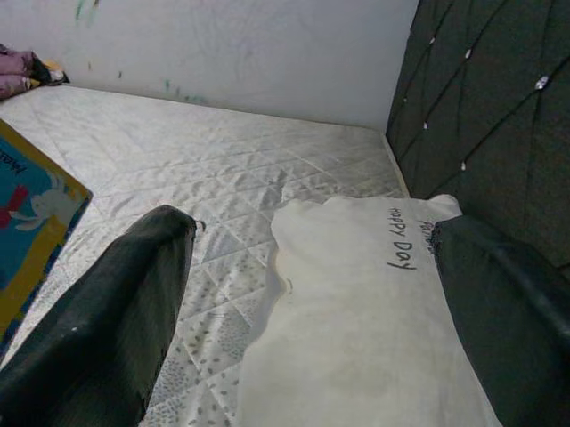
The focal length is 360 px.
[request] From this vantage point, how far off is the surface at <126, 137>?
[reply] 40.3 in
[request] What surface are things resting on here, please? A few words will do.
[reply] A patterned, quilted mattress
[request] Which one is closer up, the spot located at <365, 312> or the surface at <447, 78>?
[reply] the spot located at <365, 312>
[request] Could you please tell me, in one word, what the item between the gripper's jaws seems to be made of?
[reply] Fabric
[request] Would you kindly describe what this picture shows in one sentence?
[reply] Two dark gripper fingers reach over a bed where a white cloth item with the words "Happy Day" lies near a dark tufted panel, with part of a colourful printed item at the left edge.
